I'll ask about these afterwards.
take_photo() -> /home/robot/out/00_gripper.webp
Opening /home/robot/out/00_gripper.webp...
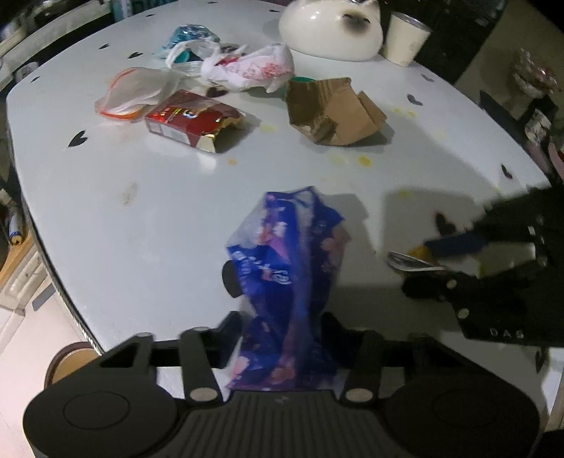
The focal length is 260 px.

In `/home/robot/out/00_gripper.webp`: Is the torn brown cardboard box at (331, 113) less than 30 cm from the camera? Yes.
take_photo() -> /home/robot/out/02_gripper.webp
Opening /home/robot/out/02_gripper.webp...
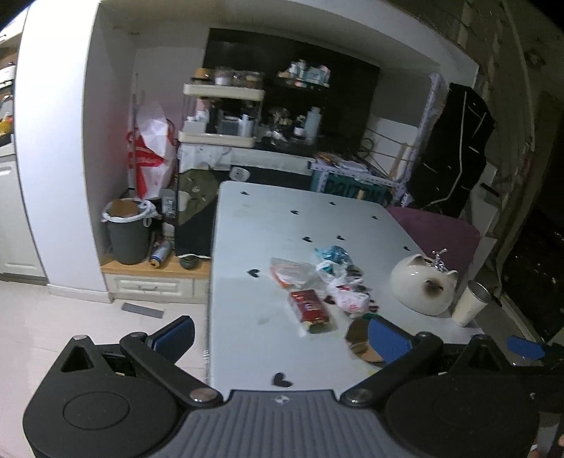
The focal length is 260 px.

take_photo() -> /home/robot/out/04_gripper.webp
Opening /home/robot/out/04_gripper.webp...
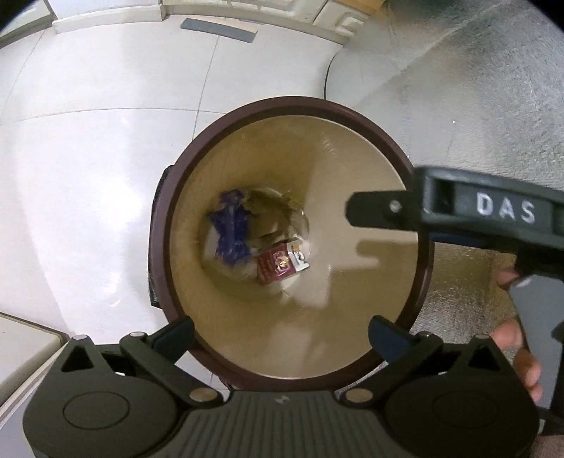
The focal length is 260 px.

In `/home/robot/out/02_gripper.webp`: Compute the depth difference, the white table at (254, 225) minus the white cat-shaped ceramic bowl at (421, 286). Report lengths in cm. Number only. 18.7
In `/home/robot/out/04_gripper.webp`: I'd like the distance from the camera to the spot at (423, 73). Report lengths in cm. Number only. 30.7
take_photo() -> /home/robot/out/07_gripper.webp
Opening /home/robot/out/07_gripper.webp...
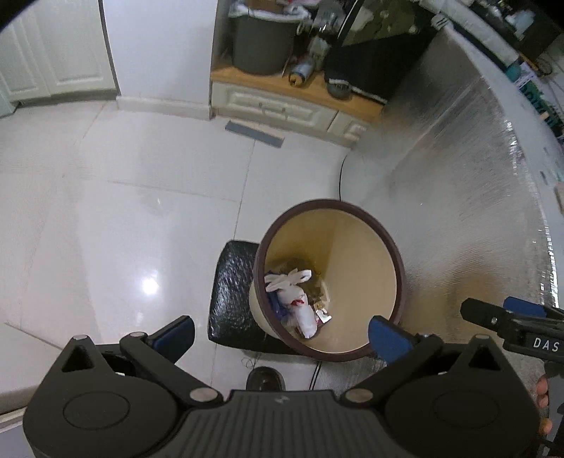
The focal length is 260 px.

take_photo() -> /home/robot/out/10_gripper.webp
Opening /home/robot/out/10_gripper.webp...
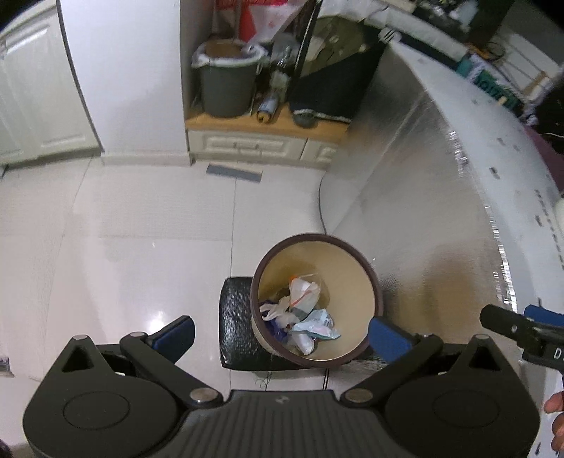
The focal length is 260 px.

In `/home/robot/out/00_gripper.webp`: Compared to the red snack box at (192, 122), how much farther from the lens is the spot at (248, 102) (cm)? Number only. 5.1
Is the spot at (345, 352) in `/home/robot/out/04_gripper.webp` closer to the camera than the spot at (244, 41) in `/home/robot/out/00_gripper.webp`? Yes.
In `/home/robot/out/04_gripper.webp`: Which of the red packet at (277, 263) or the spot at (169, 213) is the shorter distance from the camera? spot at (169, 213)
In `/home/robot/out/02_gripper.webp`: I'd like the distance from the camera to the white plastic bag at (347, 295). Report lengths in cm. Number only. 48.3
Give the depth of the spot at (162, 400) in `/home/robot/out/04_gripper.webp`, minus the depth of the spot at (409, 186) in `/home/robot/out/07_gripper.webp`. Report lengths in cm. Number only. -49.4
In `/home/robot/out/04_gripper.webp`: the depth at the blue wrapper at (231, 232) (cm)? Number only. 37.6
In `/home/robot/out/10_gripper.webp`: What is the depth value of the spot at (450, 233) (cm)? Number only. 38.1
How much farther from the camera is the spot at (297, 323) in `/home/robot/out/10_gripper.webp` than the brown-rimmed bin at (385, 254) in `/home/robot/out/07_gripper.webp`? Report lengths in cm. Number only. 17.2
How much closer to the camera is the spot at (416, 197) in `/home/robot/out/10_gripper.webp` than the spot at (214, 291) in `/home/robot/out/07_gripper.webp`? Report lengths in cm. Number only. 11.0
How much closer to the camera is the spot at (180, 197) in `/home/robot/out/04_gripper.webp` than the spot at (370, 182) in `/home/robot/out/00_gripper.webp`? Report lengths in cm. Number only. 3.2
